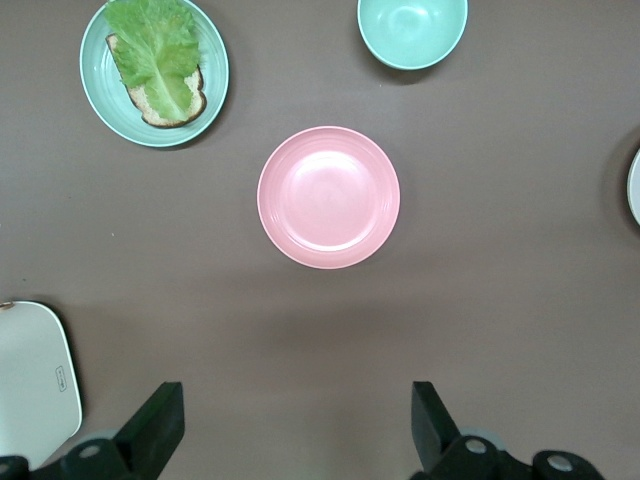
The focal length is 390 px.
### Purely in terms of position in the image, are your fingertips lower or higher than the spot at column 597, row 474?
higher

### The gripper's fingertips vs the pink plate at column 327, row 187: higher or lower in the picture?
lower

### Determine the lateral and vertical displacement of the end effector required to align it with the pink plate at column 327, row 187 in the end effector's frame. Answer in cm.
right: 1.6 cm / up: 10.9 cm

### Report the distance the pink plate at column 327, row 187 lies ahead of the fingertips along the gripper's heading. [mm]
404 mm

